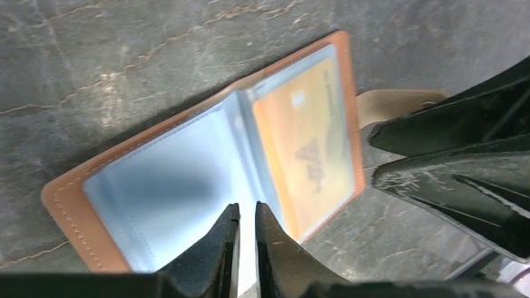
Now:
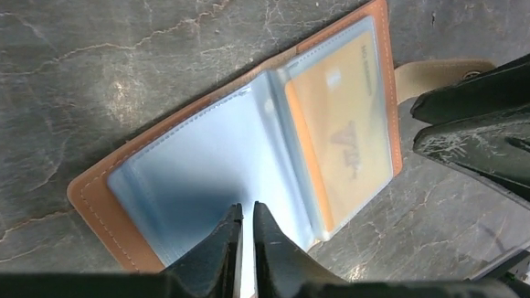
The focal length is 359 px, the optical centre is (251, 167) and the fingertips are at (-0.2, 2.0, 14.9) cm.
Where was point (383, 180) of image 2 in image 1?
[345, 193]
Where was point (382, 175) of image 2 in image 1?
[345, 188]
